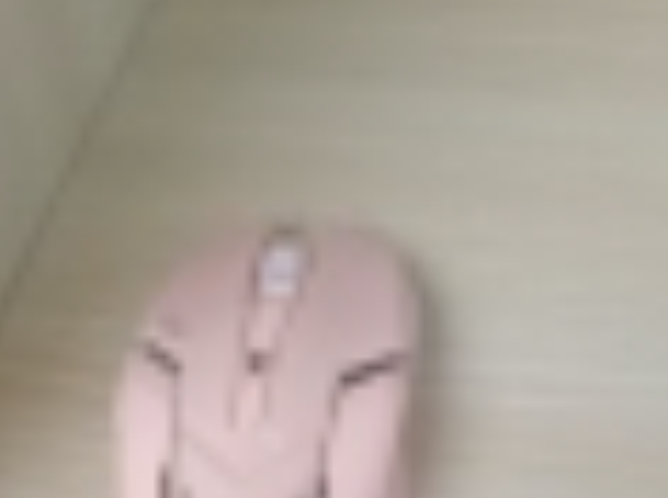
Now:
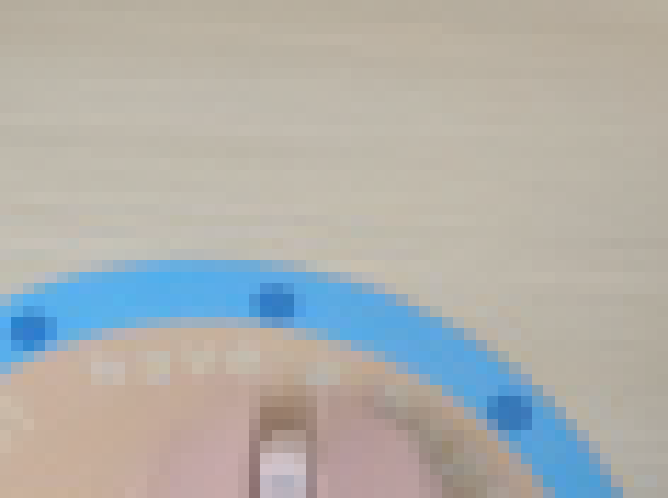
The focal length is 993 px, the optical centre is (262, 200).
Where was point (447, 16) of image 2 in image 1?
out of view
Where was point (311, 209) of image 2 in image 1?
out of view
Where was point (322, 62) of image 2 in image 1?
out of view
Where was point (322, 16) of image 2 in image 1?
out of view
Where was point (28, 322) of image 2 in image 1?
out of view
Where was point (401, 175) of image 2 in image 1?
out of view
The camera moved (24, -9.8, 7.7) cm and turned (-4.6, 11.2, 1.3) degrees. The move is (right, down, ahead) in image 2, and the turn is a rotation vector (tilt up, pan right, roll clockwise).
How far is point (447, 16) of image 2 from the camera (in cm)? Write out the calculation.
In image 1: out of view, so can't triangulate
Depth ≈ 35.5 cm
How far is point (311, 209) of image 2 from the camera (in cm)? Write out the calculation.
In image 1: out of view, so can't triangulate
Depth ≈ 29.2 cm
